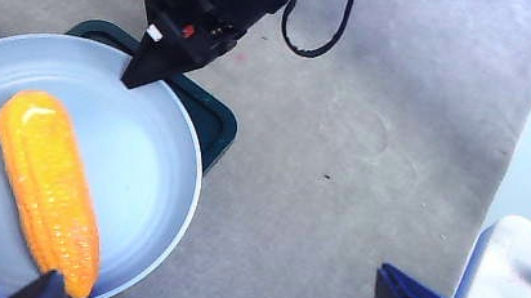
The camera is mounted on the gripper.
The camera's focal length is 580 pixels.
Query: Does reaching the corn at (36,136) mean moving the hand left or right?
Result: left
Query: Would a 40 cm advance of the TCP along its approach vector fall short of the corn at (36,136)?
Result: No
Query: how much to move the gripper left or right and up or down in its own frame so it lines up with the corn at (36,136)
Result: Left by 12.6 cm; down by 6.3 cm
